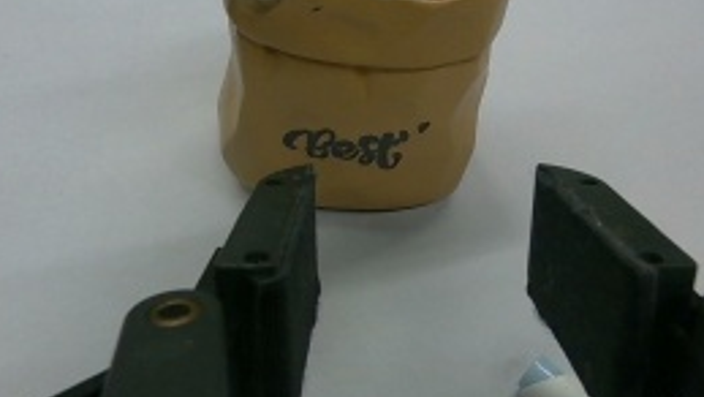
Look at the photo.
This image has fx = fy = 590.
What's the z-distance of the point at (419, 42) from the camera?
about 5 in
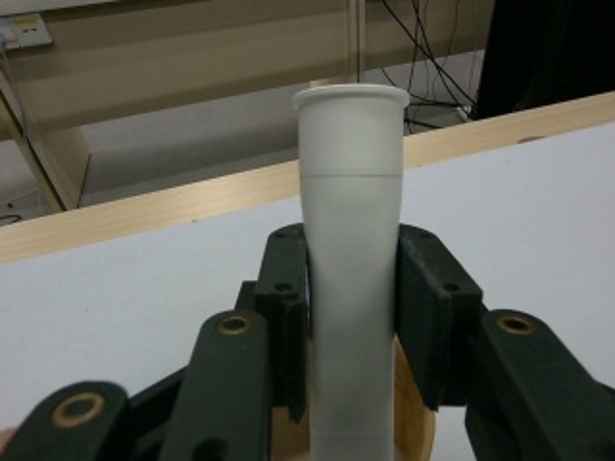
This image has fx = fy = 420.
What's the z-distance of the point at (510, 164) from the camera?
about 15 in
